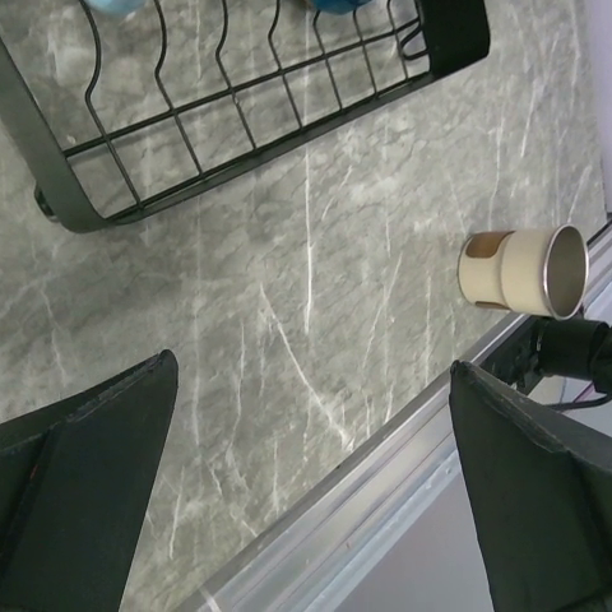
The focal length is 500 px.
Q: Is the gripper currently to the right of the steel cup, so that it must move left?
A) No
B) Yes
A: A
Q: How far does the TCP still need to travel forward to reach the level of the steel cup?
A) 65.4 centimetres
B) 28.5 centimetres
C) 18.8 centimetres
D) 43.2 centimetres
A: C
